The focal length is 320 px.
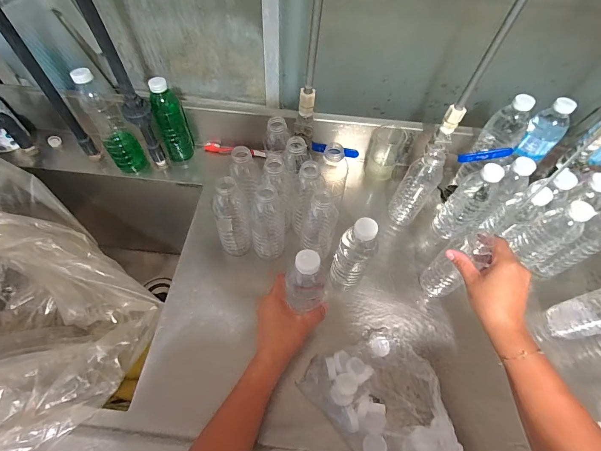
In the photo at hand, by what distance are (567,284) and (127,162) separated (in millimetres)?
912

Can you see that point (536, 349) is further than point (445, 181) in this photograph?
No

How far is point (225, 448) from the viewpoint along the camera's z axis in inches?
13.73

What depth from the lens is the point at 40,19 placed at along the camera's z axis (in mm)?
613

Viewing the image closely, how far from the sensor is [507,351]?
0.381 metres

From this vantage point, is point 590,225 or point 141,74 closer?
point 590,225

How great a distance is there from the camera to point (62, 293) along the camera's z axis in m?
0.566

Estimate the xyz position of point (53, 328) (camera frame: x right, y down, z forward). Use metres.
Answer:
(-0.429, 0.179, 0.539)

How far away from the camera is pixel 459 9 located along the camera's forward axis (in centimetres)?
59.5

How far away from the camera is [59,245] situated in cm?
56.2

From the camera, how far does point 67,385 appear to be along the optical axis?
45.5 centimetres

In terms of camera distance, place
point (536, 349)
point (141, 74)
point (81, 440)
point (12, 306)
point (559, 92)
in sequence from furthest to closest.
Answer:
point (141, 74)
point (559, 92)
point (12, 306)
point (81, 440)
point (536, 349)

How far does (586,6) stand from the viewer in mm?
658

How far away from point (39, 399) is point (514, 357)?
631 millimetres

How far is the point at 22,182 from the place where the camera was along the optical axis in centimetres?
62.1

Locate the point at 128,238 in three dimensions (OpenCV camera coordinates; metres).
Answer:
(-0.535, 0.041, 0.976)

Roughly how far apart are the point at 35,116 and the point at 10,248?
1.184 feet

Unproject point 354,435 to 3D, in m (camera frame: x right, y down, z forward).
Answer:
(0.077, 0.297, 0.443)

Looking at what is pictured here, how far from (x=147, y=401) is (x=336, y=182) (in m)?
0.453

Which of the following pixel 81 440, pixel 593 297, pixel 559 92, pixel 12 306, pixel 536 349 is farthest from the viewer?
pixel 559 92

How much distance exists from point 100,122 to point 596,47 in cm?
100.8

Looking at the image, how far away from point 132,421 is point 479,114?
0.849m

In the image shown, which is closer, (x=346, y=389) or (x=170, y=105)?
(x=346, y=389)
